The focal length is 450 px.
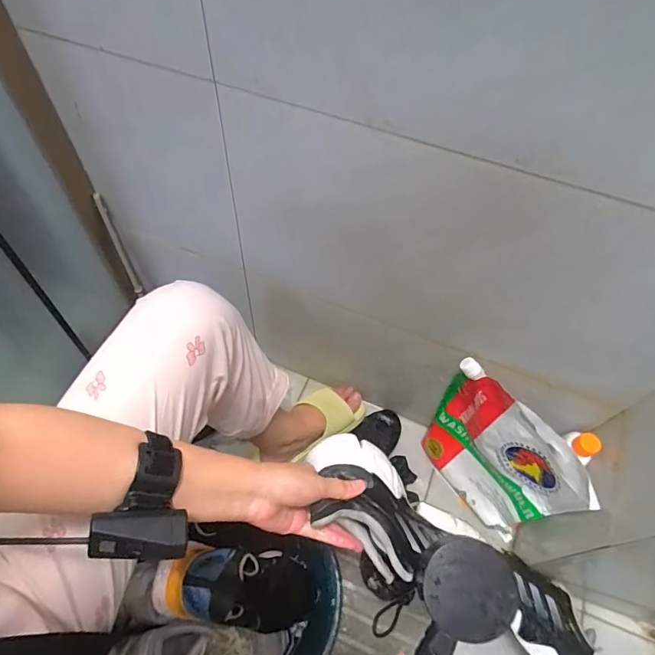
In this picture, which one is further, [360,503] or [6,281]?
[6,281]

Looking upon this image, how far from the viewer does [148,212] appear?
28.85 inches

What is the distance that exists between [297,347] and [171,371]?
1.538 feet

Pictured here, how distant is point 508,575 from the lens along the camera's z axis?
1.330 ft

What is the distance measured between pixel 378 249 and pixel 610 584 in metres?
0.705

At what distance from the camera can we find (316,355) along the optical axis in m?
0.891

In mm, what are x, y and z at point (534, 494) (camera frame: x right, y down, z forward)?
(334, 271, 717)

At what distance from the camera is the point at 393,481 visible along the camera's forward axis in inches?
19.86

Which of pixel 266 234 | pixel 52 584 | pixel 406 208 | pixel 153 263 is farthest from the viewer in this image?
pixel 153 263

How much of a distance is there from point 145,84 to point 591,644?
987 millimetres

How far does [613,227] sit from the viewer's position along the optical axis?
43.9cm

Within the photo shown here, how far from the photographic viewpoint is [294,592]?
67.4 cm

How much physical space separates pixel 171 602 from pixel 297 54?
0.604 meters

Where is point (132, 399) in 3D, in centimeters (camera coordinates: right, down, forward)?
(-19.0, 7.1, 42.7)

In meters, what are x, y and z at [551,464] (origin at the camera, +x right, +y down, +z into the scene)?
(0.318, 0.196, 0.634)

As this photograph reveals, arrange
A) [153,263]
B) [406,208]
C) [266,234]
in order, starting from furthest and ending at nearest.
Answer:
[153,263]
[266,234]
[406,208]

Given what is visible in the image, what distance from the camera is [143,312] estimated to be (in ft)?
1.485

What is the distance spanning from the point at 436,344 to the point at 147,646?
1.815 feet

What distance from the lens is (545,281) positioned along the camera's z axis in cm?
51.4

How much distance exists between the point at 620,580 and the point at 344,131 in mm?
844

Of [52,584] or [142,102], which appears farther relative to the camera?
[142,102]

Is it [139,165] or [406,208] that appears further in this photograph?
[139,165]

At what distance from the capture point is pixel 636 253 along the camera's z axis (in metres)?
0.455
